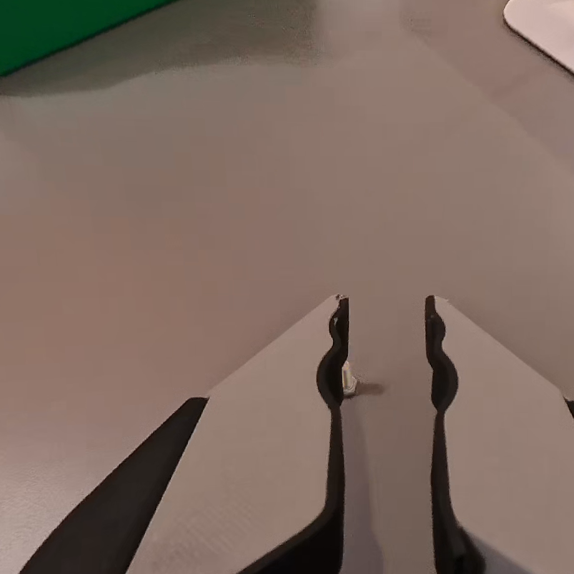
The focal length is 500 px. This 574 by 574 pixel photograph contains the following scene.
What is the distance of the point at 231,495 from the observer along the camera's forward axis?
75 millimetres

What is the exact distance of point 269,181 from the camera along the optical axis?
0.970ft

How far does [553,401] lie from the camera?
8.4cm

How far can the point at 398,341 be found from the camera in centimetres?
22.2

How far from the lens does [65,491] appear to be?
206 mm

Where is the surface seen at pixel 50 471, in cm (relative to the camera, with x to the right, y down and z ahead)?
(-8.9, 7.6, 21.2)

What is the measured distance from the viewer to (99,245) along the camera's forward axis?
0.929ft

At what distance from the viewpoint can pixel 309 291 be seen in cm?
24.6

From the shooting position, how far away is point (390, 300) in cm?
23.5

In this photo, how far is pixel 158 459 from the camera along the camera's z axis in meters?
0.084
